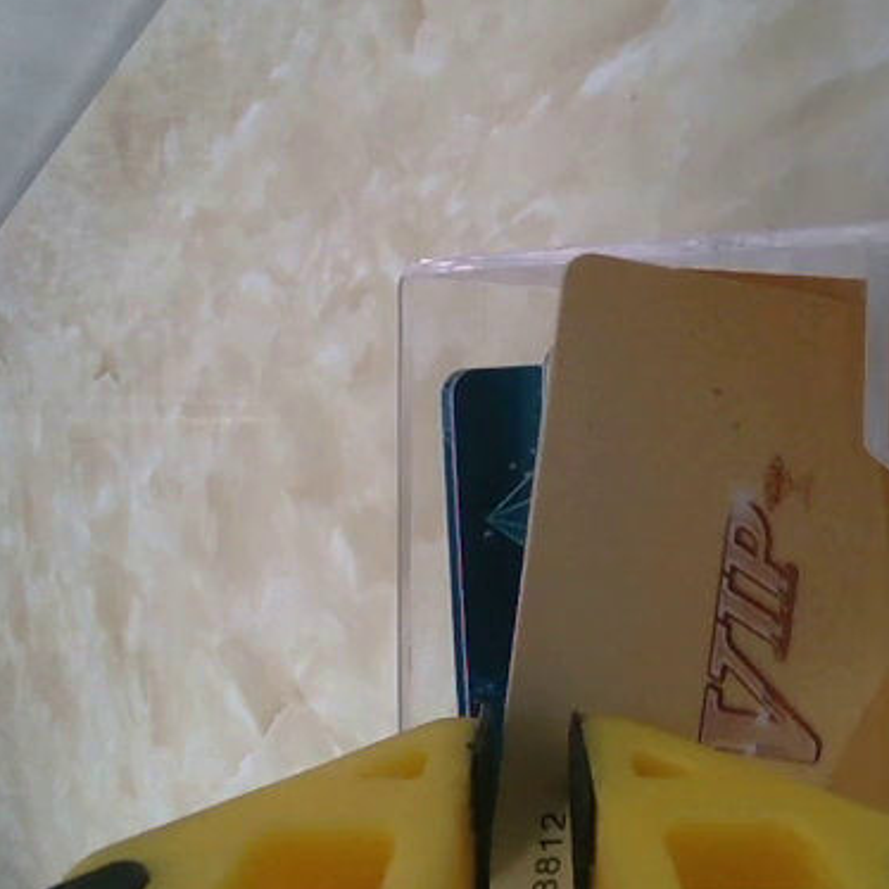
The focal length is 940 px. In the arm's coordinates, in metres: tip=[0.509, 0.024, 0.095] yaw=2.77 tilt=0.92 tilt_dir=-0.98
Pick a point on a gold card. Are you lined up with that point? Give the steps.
Gold card: at (719, 519)
Spot straight below the gripper: (534, 762)
Gap right in the picture ≈ 0.011 m
Gap up in the picture ≈ 0.024 m
Picture right, in the arm's axes = (cos(yaw), sin(yaw)) = (cos(2.77), sin(2.77)) = (-0.932, 0.363)
Picture up, in the arm's axes = (-sin(yaw), cos(yaw)) = (-0.363, -0.932)
Move = gap right * picture right + gap up * picture up = 0.011 * (-0.932, 0.363) + 0.024 * (-0.363, -0.932) = (-0.019, -0.018) m
Goal = tip + move = (0.509, 0.024) + (-0.019, -0.018) = (0.490, 0.006) m
Distance to move = sqrt((-0.019)^2 + (-0.018)^2) = 0.026 m
Lined up (within 0.02 m)? 0.026 >= 0.02, so no
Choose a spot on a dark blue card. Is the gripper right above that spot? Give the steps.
Dark blue card: at (493, 519)
Spot straight below the gripper: (534, 762)
Gap right in the picture ≈ -0.015 m
Gap up in the picture ≈ 0.023 m
Picture right, in the arm's axes = (cos(yaw), sin(yaw)) = (cos(2.77), sin(2.77)) = (-0.932, 0.363)
Picture up, in the arm's axes = (-sin(yaw), cos(yaw)) = (-0.363, -0.932)
Move = gap right * picture right + gap up * picture up = -0.015 * (-0.932, 0.363) + 0.023 * (-0.363, -0.932) = (0.006, -0.027) m
Goal = tip + move = (0.509, 0.024) + (0.006, -0.027) = (0.515, -0.003) m
Distance to move = sqrt(0.006^2 + (-0.027)^2) = 0.028 m
Lined up (within 0.02 m)? 0.028 >= 0.02, so no
